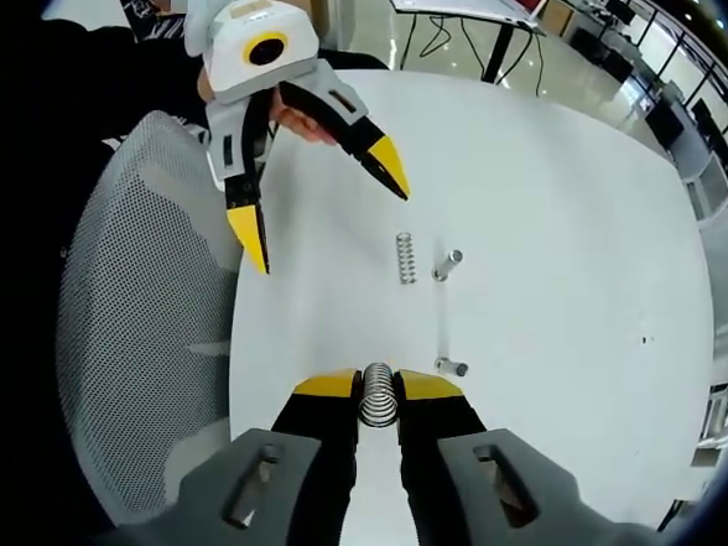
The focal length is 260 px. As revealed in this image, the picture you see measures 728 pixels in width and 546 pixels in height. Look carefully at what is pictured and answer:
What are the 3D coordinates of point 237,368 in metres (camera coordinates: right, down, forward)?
(-0.132, 0.100, 0.240)

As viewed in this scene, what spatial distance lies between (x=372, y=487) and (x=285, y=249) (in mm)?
270

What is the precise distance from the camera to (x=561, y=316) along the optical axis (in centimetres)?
25.0

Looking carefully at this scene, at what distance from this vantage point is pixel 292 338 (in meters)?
0.249

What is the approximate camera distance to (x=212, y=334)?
0.264 meters

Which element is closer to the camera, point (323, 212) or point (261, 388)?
point (261, 388)

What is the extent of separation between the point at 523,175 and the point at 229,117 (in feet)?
1.215

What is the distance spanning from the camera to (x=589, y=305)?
0.831ft

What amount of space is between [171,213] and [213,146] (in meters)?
0.117

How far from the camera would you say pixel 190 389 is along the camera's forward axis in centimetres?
22.2

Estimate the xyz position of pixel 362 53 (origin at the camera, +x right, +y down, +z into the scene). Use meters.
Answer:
(-0.011, -0.887, 0.794)

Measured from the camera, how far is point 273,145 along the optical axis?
1.098ft

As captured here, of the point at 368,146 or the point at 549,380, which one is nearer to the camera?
the point at 368,146

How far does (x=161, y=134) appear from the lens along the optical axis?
17.6cm

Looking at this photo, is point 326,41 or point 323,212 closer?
point 323,212

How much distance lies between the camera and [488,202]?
0.980ft

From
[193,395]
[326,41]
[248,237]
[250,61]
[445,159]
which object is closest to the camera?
[250,61]

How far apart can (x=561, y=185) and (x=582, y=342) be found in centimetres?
24.1

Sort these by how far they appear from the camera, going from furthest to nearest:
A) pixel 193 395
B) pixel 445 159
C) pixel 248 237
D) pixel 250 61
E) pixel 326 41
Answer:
pixel 326 41, pixel 445 159, pixel 193 395, pixel 248 237, pixel 250 61

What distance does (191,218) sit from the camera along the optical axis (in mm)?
235

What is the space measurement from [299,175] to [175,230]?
16.9cm

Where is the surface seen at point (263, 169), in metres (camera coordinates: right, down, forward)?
(-0.139, -0.142, 0.324)

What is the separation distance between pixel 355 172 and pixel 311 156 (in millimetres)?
69
